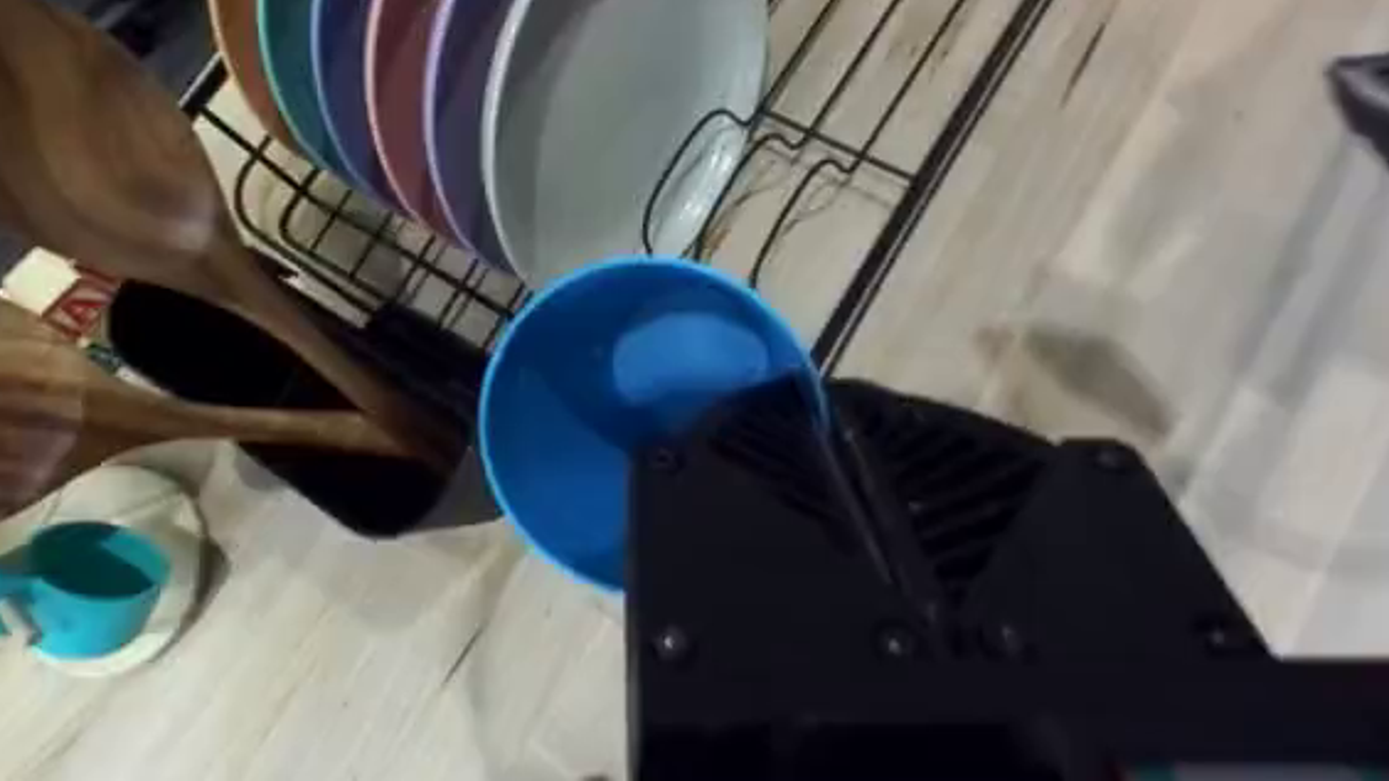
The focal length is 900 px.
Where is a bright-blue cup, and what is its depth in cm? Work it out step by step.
Pixel: (80, 582)
Endpoints: (44, 653), (88, 522)
Apparent span = sqrt((88 - 44)^2 + (653 - 522)^2) = 138 px
Physical span: about 5.9 cm
Depth = focal length * physical span / apparent span = 900 * 5.9 / 138 = 38.5 cm
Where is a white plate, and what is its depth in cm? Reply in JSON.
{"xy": [631, 43], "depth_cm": 36.8}
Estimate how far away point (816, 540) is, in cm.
14.0
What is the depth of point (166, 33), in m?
1.551
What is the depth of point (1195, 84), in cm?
42.0
